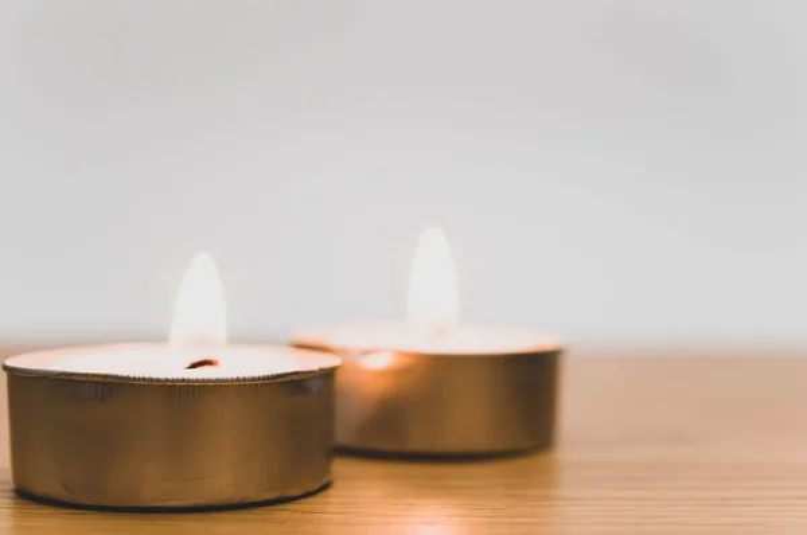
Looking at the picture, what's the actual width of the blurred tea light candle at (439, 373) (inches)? Somewhere near 1.4 in.
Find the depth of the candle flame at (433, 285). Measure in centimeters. Somewhere near 26.1 cm.
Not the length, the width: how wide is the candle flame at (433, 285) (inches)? About 0.3 in across.
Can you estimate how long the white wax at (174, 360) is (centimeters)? It's 3.9 cm long.
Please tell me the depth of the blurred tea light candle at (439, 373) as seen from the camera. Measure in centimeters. It's 24.4 cm away.
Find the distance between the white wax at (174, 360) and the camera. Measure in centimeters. The white wax at (174, 360) sits about 22.8 cm away.
